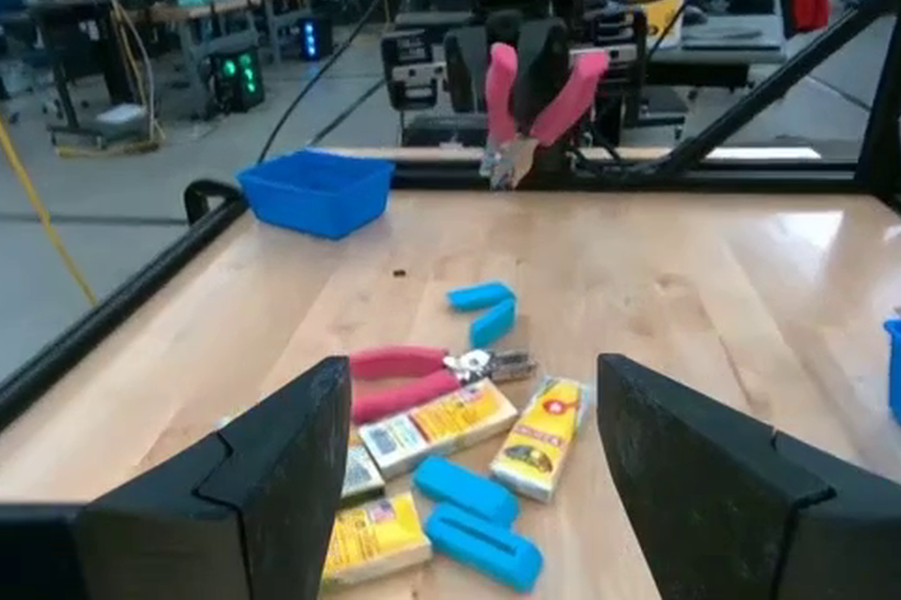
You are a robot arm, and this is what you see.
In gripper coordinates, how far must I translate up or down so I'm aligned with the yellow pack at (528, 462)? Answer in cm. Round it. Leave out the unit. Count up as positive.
-16
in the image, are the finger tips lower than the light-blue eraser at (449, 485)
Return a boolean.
False
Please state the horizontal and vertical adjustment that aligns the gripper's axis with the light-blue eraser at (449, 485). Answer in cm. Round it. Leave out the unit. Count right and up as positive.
[1, -16]
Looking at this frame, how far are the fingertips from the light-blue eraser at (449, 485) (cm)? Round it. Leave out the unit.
23
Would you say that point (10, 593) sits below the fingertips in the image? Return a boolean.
True
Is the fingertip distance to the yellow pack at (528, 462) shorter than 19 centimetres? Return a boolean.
False
